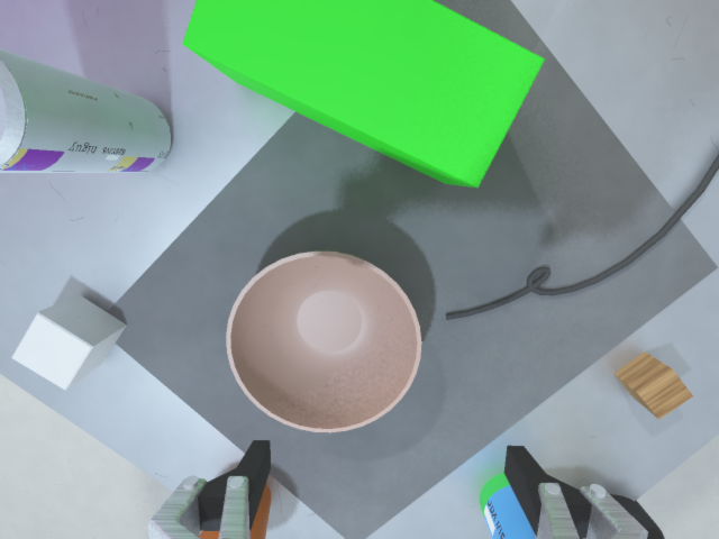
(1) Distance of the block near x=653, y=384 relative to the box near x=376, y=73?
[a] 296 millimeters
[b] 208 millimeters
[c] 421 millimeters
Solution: a
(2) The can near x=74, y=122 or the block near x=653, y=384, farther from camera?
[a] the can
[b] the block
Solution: b
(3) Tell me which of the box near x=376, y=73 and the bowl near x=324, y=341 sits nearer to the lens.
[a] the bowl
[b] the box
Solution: b
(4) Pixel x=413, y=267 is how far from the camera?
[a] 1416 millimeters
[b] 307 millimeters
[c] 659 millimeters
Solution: b
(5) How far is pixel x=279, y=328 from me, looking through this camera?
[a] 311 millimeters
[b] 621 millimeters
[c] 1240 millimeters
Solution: a
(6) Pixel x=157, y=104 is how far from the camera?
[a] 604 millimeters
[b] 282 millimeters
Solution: b
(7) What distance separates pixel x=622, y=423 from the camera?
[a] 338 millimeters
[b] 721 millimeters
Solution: a
